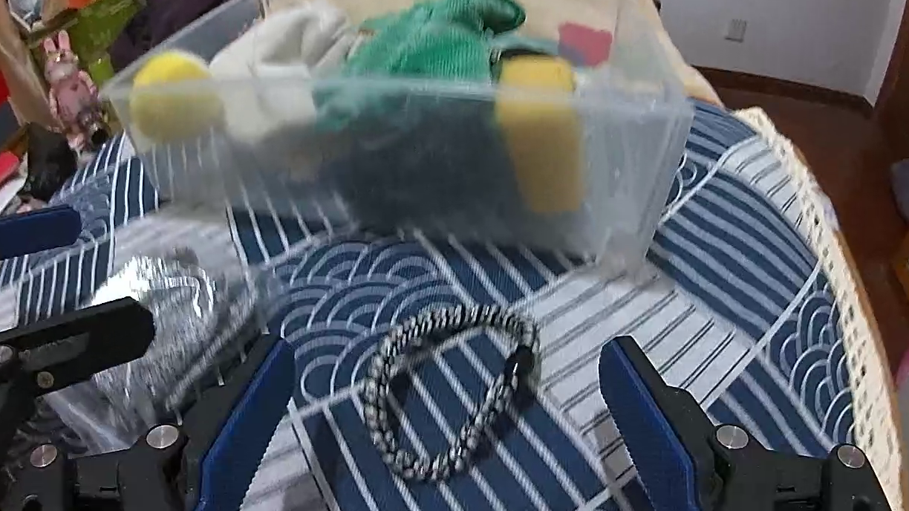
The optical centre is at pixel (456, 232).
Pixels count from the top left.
- Determine the 3D coordinates of the yellow ball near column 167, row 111 in the camera frame, defined as x right, y up, z backward, and express them in centimetres.
= (-11.9, 5.0, -16.7)
- position of the yellow sponge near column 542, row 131 wrt camera, x right, y up, z backward, units centimetres?
= (3.0, 3.0, -13.8)
